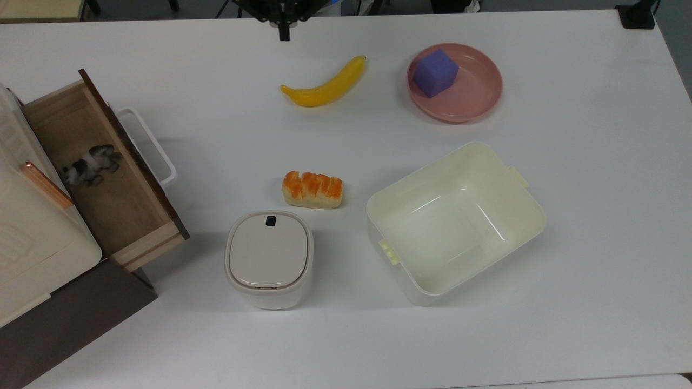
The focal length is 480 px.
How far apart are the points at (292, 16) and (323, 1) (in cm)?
4.9
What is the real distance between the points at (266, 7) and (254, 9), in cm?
2.6
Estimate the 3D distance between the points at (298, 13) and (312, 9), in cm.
2.5
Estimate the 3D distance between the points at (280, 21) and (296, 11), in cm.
2.5
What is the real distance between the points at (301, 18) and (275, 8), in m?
0.041
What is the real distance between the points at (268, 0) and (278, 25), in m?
0.057
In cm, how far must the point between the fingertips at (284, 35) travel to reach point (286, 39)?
1.3
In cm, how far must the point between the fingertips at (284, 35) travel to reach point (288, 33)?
2.2
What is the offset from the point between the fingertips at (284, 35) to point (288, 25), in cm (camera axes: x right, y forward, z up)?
1.0, -3.0, 0.3
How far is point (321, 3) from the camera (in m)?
0.621
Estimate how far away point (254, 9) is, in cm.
62.1
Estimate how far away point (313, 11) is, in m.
0.634
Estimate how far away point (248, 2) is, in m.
0.612
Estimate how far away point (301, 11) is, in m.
0.643
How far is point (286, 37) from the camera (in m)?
0.681
